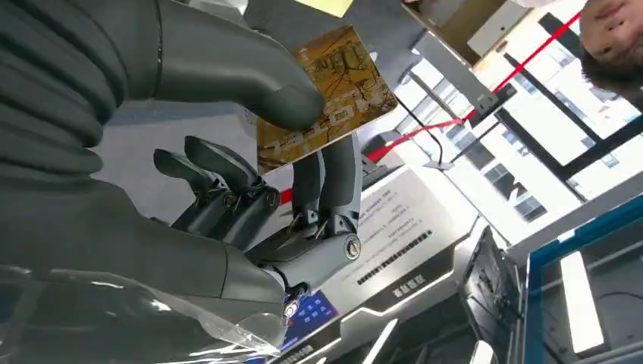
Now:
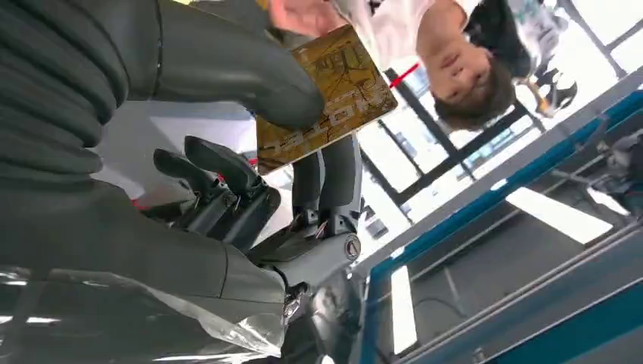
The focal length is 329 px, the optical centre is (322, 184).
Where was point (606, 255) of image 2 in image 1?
out of view
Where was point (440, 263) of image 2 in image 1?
[631, 250]
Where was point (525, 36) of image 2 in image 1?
out of view
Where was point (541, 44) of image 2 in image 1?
out of view
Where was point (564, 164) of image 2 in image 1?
out of view
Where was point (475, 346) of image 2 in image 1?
out of view
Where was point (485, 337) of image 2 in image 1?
out of view
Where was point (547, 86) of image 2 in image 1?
out of view
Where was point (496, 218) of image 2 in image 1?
out of view
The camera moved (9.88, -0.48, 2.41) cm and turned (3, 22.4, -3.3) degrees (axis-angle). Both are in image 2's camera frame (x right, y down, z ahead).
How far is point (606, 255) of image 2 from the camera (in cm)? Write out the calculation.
Match in image 1: out of view, so can't triangulate
Depth by eye ≈ 171.4 cm
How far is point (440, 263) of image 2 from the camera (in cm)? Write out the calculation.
Match in image 1: (631, 250)
Lens distortion: small
With the camera's turn undone = (631, 250) rotated by (-3, -22.4, 3.3) degrees = (445, 262)
Shift in x = 445 − 440 = 5 px, too small to triangulate
Depth by eye ≈ 395.3 cm
